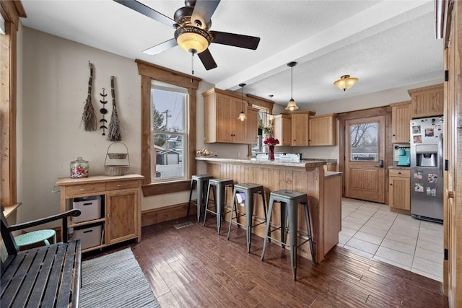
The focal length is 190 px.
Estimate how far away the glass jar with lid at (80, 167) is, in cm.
244.7
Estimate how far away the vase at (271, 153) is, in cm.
284.8
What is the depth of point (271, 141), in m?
2.80
